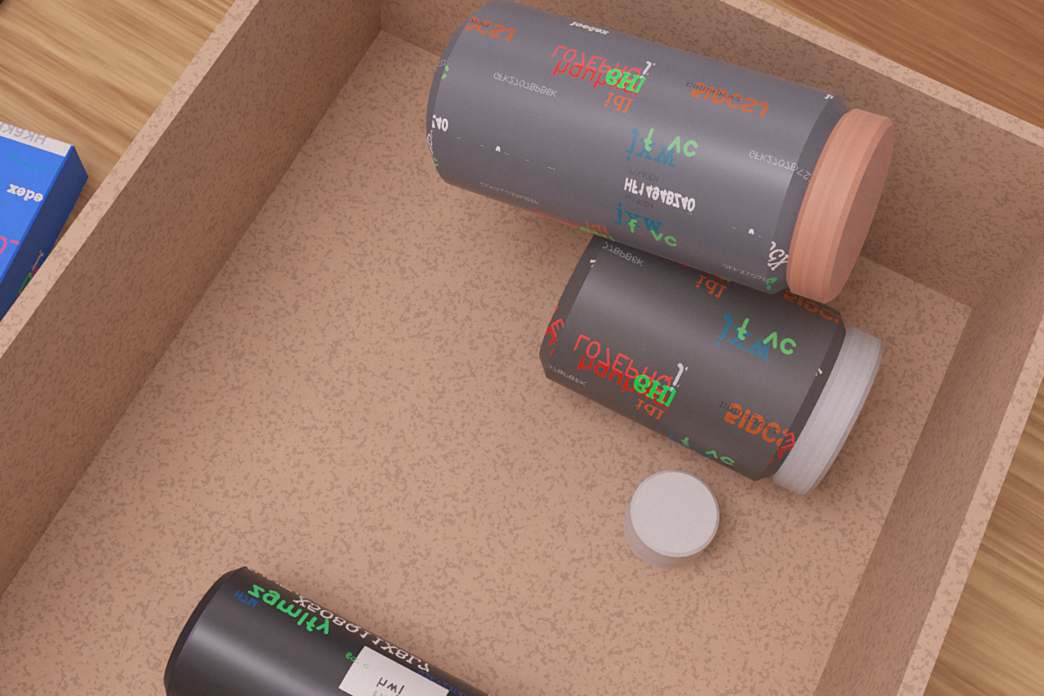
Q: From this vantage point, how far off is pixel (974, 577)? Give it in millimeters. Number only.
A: 538
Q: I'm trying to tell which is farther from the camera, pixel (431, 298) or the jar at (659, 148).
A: pixel (431, 298)
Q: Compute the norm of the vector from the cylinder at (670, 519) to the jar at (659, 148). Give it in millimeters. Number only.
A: 147
